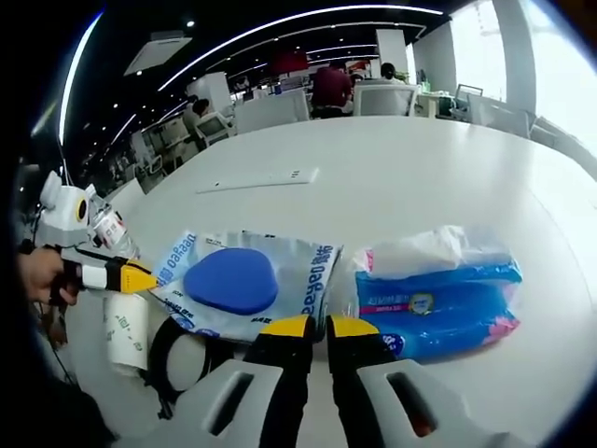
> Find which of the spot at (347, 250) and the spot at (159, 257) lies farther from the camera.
The spot at (159, 257)
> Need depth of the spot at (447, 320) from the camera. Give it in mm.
104 mm
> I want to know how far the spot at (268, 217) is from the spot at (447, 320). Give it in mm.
264 mm
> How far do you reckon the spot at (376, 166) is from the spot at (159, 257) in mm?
448 mm
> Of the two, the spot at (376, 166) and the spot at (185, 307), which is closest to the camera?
The spot at (185, 307)
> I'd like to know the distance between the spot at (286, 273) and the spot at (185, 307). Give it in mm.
117 mm
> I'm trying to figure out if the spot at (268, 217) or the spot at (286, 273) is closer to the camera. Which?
The spot at (286, 273)
